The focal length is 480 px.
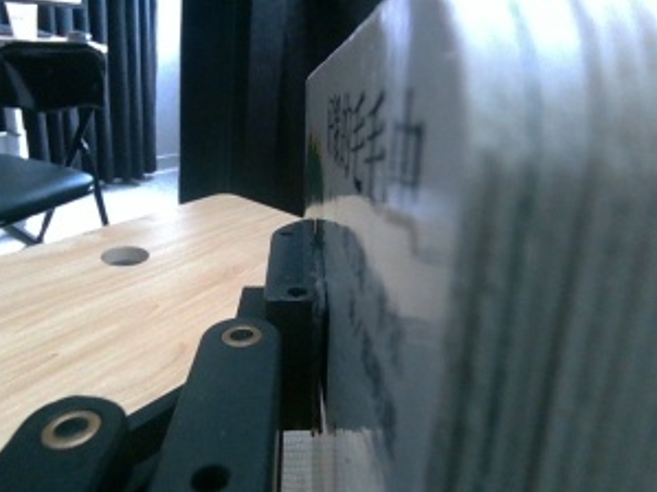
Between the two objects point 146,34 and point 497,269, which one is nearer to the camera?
point 497,269

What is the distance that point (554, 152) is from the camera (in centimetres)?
4.0

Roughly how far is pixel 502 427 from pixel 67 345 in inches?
15.29

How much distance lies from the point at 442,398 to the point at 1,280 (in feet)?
1.650

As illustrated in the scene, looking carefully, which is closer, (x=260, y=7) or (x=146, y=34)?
(x=260, y=7)

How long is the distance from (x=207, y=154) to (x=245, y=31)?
1.275ft

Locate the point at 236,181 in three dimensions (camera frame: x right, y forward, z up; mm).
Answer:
(-311, 1589, 217)

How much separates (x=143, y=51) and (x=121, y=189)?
0.691m

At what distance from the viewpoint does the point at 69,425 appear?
0.201ft

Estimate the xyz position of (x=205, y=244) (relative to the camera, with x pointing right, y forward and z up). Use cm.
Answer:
(-14.6, 56.0, 0.1)

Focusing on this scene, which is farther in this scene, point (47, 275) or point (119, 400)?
point (47, 275)

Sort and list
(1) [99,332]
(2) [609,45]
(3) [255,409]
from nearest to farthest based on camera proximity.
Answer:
1. (2) [609,45]
2. (3) [255,409]
3. (1) [99,332]

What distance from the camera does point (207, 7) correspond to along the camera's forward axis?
53.27 inches

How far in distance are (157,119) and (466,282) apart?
2693mm

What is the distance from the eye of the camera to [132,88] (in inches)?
90.77

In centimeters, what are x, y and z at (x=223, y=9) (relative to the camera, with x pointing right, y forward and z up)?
(-30.5, 135.5, 68.1)

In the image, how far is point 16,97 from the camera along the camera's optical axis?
0.971 m

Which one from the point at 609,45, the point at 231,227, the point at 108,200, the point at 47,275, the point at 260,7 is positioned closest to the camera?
the point at 609,45

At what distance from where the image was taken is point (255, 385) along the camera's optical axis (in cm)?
6.8

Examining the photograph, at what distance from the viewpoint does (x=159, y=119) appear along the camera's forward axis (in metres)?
2.526

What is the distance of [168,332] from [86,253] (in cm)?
18.0

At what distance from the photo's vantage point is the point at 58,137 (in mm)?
2018

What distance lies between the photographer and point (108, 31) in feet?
7.093
